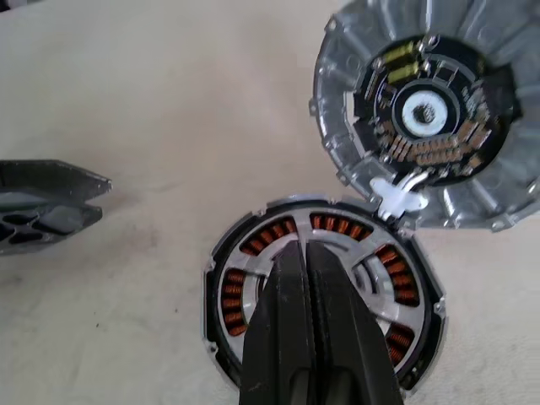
> How far is the spot at pixel x=372, y=154 from where the picture was taken in metres? Return JSON.
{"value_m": 0.138}
> Please report the distance between the lens and the lid at x=423, y=110. I need it in metres. Return JSON.
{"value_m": 0.116}
> depth check: the spot at pixel x=305, y=277 vs the spot at pixel x=351, y=105, which is farther
Return JSON.
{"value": "spot at pixel x=351, y=105"}
> Can you tell how far the spot at pixel x=240, y=329 is from the camera in metres? Return JSON.
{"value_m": 0.124}
> I want to know how far the spot at pixel x=129, y=302 is from the lid at x=423, y=110. I need it in metres. Return JSON.
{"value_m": 0.151}
> Work out how far the spot at pixel x=129, y=302 is from the camera's viewpoint. I need it in metres. Return JSON.
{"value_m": 0.158}
> So how far away from us is the spot at pixel x=434, y=194 in this picture in metres? Return JSON.
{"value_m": 0.124}
> Report the point-to-point distance between the spot at pixel x=406, y=82 and the spot at pixel x=240, y=329. I need it in metres. Return JSON.
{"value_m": 0.107}
